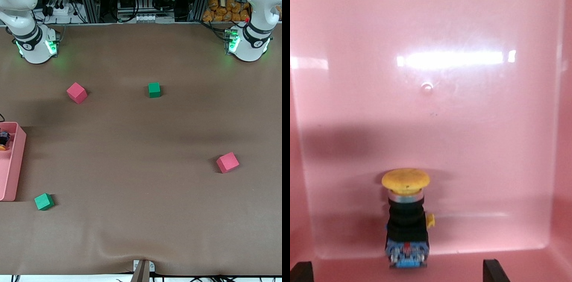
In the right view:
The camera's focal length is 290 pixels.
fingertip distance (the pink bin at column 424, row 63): 153 mm
